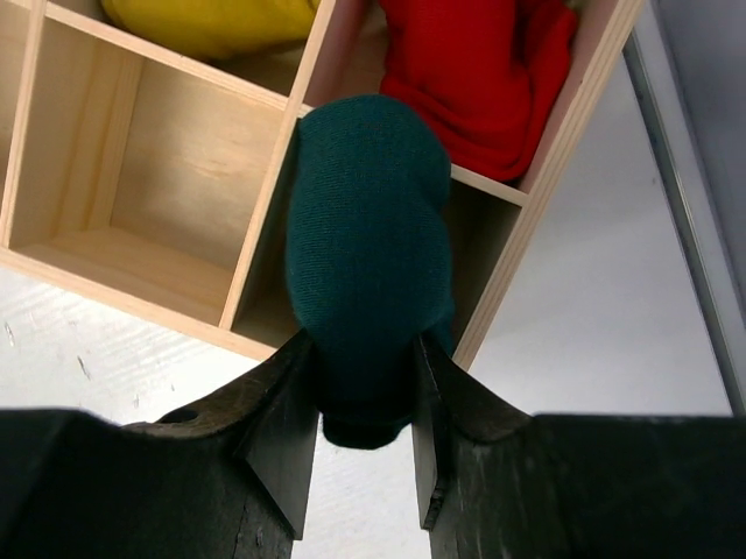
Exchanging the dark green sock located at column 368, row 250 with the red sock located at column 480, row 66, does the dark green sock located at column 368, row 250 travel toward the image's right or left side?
Right.
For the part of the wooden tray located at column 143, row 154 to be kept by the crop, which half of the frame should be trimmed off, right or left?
Right.
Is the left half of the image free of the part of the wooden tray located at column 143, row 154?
No.
